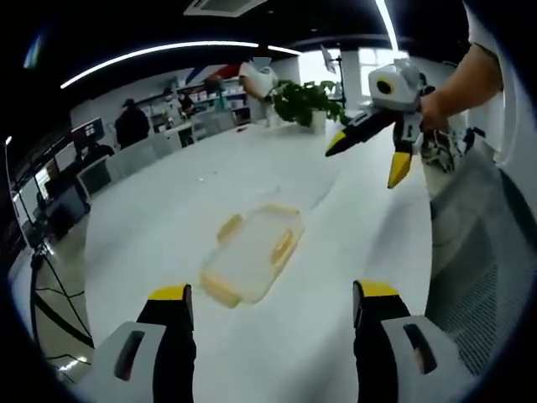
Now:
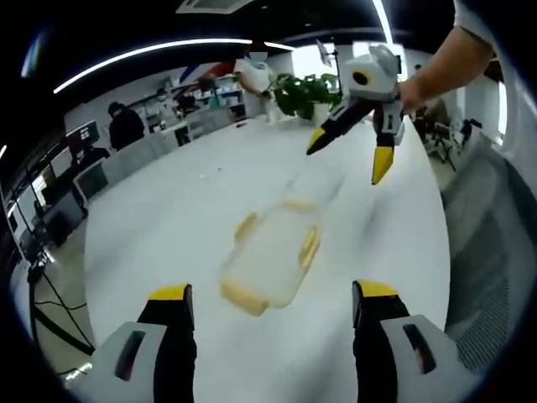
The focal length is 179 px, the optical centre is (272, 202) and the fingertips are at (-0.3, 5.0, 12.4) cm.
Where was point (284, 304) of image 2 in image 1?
[257, 299]
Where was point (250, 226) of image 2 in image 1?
[235, 227]
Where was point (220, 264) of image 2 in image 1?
[202, 261]
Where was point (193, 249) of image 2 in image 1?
[182, 247]
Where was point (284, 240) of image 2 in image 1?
[262, 242]
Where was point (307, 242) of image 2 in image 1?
[281, 244]
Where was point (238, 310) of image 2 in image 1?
[215, 303]
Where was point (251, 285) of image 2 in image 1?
[229, 281]
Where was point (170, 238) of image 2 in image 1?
[164, 236]
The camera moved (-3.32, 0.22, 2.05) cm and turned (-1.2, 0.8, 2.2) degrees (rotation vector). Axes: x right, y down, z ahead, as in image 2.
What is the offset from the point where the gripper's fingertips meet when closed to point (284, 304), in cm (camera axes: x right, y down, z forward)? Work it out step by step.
Match in image 1: (257, 299)
Lens distortion: too large to triangulate
Depth: about 18.1 cm
Right of the camera: about 1.4 cm
Down from the camera: about 11.7 cm
From the fingertips = (right, down, depth) - fingertips = (1.4, 11.7, 18.1) - (-0.3, 5.0, 12.4) = (1.7, 6.7, 5.7) cm
Would closing now pinch that exact spot? no
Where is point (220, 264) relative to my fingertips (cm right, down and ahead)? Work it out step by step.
Match in image 1: (202, 261)
Lens distortion: too large to triangulate
Depth: about 24.0 cm
Right of the camera: about -7.6 cm
Down from the camera: about 9.0 cm
From the fingertips = (right, down, depth) - fingertips = (-7.6, 9.0, 24.0) - (-0.3, 5.0, 12.4) = (-7.3, 4.0, 11.6) cm
Would closing now pinch that exact spot? no
